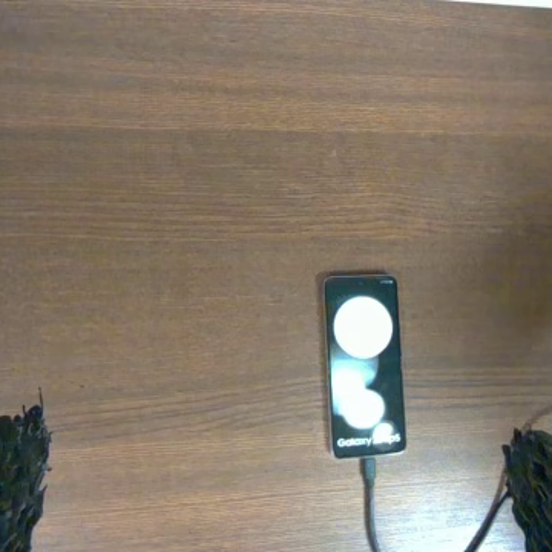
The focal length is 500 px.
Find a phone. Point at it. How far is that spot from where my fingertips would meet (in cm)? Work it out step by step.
Where the fingertips would meet: at (282, 453), depth: about 9.5 cm
Phone: at (364, 345), depth: about 46.2 cm
Ahead = object depth - fingertip depth = 46.2 - 9.5 = 36.7 cm
Right of the fingertips: about 7.2 cm
Down from the fingertips: about 3.0 cm
Straight-line distance = sqrt(ahead^2 + right^2 + down^2) = sqrt(36.7^2 + 7.2^2 + 3.0^2) = 37.5 cm
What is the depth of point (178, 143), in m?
0.459
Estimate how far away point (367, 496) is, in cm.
45.4
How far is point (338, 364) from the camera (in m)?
0.457
